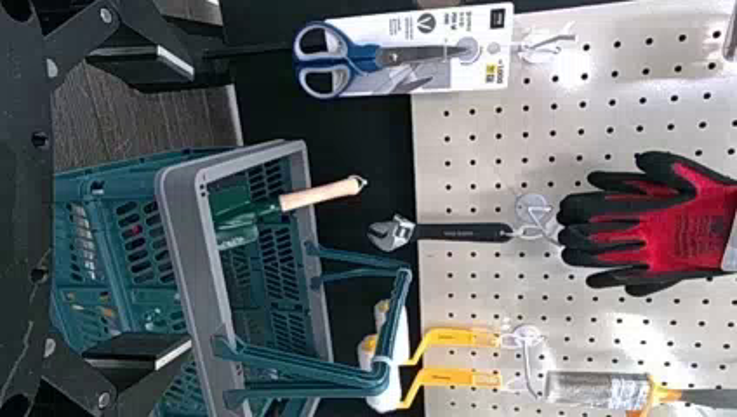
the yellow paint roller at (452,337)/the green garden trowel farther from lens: the yellow paint roller
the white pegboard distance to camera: 38.9 cm
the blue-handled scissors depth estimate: 36.1 cm
